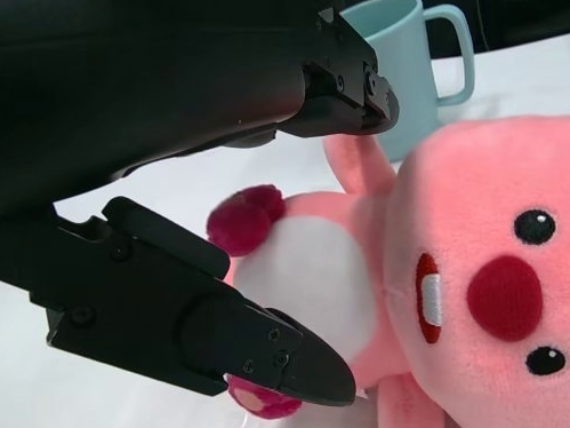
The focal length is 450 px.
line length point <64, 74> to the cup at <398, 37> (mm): 267
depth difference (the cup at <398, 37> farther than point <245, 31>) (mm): 209
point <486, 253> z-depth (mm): 126
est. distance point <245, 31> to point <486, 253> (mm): 91
